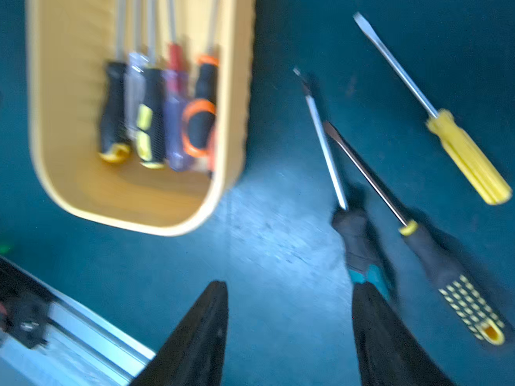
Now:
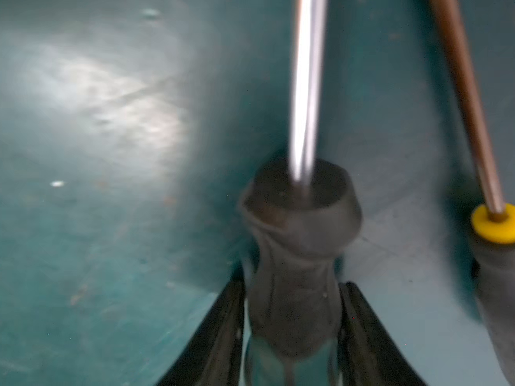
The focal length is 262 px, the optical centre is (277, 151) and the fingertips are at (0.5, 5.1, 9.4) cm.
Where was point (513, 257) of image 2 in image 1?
[412, 239]
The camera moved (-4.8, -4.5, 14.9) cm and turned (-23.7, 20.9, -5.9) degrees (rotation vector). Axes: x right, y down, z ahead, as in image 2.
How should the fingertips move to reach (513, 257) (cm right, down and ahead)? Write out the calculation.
In image 1: (412, 239)
Lens distortion: small
Without the rotation = (412, 239) rotated by (23.7, -20.9, 5.9) degrees = (299, 130)
Shift in x = 299 - 513 = -214 px
Pixels from centre = 299 - 277 = 22 px
Depth = (focal length * move right - pixels from centre * move ahead) / shift = (262 * (-4.8) - 22 * 14.9) / (-214) = (-1257.6 - 327.8) / (-214) = -1585.4 / (-214) = 7.4 cm
Right of the camera: about 6.7 cm
Down from the camera: about 2.8 cm
Offset = (right, down, depth) - fingertips = (6.7, 2.8, 7.4) - (0.5, 5.1, 9.4) = (6.2, -2.3, -2.0) cm
If I closed now, would that point be between the fingertips? no
